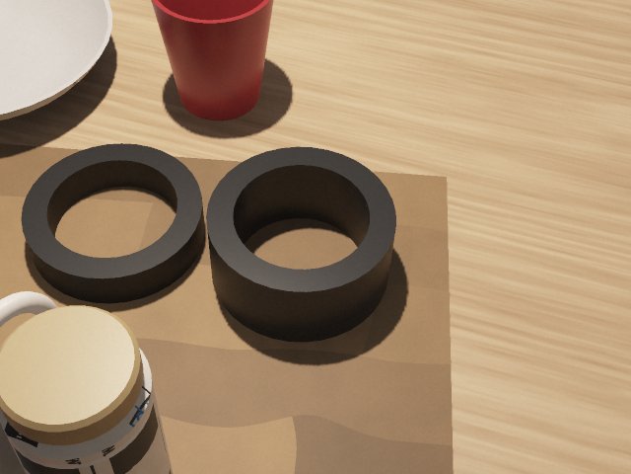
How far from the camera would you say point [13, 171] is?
about 58.3 centimeters
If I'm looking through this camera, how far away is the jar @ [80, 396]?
about 34.3 centimeters
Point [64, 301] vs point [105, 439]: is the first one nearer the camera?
no
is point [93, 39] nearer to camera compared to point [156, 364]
no
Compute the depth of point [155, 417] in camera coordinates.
about 38.0 centimeters
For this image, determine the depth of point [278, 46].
about 66.9 centimeters
